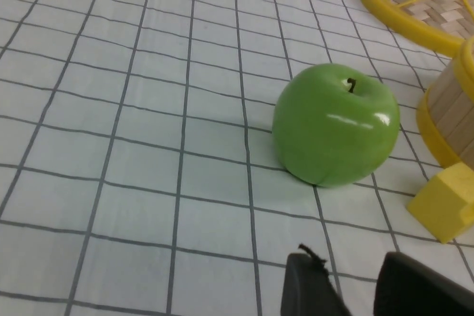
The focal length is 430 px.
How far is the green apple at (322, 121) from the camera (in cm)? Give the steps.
Physical size ~ 7.7 cm
Opposite edges: (277, 100), (389, 154)
Apparent size = sqrt((389 - 277)**2 + (154 - 100)**2) = 124 px
Depth = focal length * physical size / apparent size = 430 * 7.7 / 124 = 26.7 cm
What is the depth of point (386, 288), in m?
0.108
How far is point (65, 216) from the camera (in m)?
0.238
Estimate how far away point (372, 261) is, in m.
0.264
